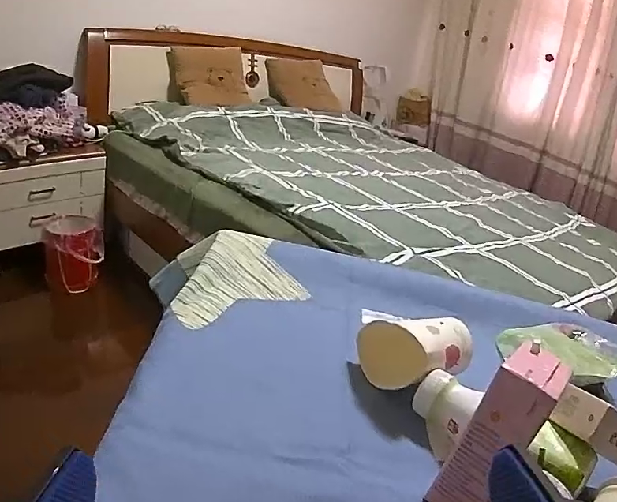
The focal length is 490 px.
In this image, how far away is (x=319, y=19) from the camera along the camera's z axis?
2884 millimetres

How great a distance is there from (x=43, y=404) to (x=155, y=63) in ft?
5.562

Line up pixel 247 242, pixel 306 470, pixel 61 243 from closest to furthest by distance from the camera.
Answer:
pixel 306 470 → pixel 247 242 → pixel 61 243

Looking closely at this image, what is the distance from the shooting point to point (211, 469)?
29.2 centimetres

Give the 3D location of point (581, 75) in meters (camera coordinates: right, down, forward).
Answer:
(1.811, -1.231, 2.734)

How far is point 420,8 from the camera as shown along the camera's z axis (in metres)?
3.426

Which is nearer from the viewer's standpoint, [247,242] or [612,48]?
[247,242]

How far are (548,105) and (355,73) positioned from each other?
1341mm

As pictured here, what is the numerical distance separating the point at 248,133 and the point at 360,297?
5.713 ft

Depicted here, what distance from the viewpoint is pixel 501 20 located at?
10.033 ft

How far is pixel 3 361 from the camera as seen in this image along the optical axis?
1.391 meters

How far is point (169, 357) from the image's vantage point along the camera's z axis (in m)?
0.390

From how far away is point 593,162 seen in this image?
2.762 m

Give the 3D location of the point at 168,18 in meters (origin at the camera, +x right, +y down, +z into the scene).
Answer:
(-0.696, -1.224, 2.242)

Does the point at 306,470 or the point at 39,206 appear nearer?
the point at 306,470

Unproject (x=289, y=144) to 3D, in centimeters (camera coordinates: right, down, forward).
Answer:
(-8.4, -48.0, 215.8)

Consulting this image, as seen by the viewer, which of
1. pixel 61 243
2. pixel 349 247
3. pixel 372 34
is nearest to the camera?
pixel 349 247

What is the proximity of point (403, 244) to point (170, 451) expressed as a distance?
3.344 feet

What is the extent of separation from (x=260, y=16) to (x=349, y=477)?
2.773 meters

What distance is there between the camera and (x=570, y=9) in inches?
105.58

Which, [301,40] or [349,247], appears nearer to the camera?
[349,247]

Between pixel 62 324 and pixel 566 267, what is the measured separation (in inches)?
70.41

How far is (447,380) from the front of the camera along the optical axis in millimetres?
365
